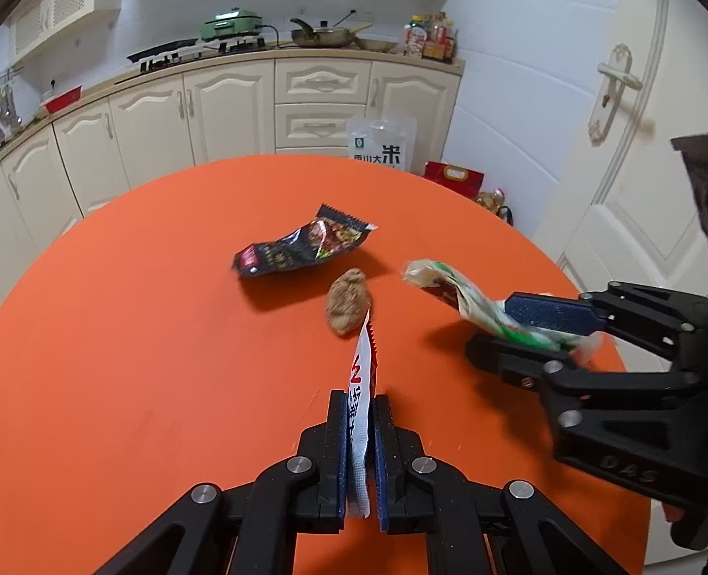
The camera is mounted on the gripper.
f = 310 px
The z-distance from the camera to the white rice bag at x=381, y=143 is 133.3 cm.
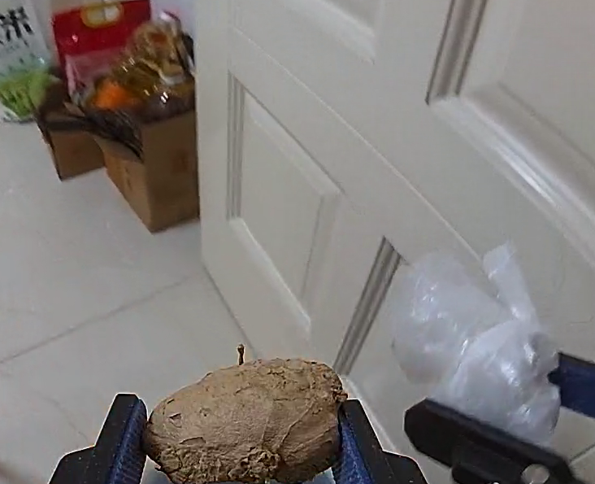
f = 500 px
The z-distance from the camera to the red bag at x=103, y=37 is 108.9 cm.
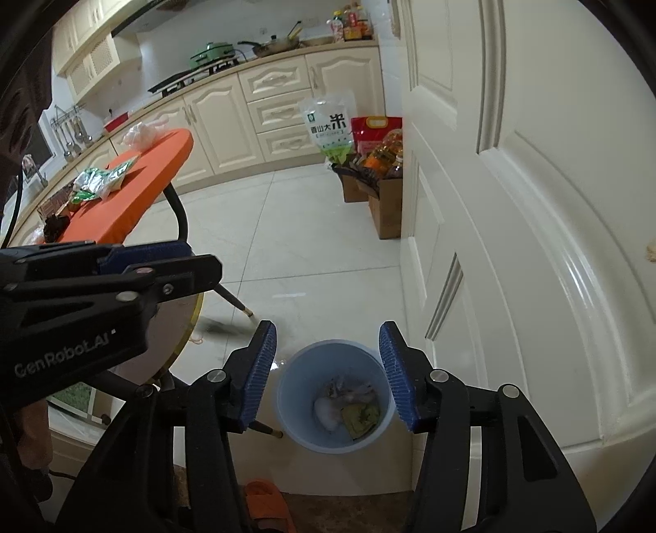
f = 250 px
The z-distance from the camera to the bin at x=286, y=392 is 49.8 cm.
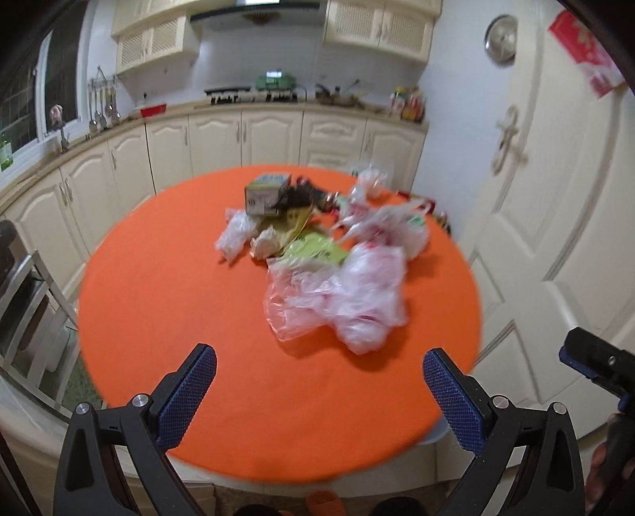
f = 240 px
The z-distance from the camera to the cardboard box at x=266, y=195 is 32.1 cm.
